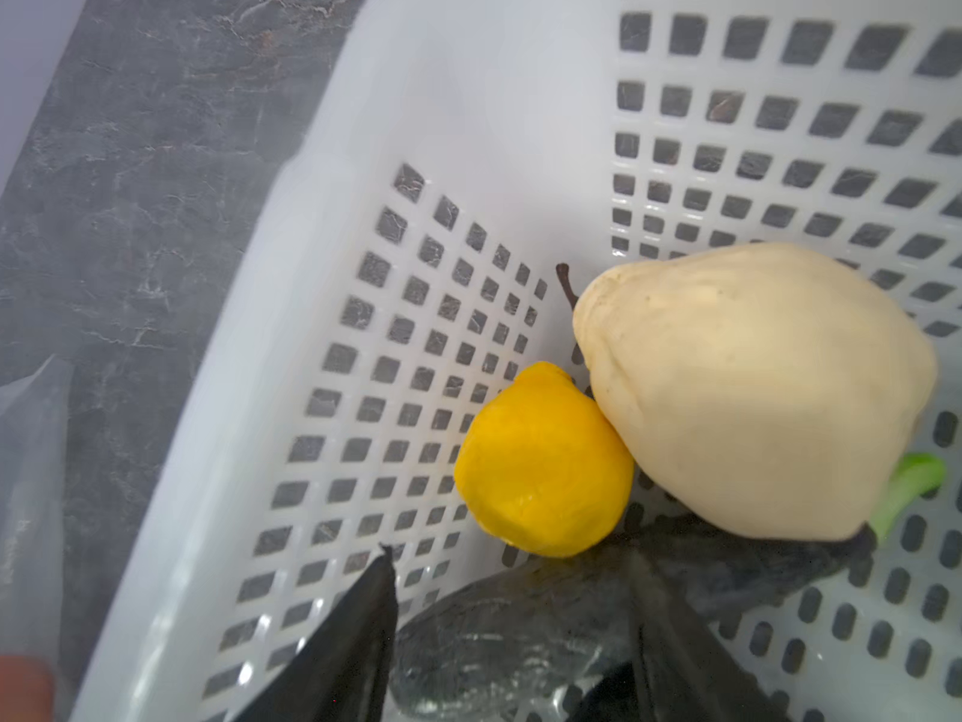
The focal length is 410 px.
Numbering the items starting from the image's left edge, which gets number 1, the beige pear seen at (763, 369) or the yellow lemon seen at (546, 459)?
the yellow lemon
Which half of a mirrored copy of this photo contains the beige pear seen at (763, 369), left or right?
left
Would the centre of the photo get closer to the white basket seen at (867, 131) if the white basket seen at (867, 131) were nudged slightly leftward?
yes
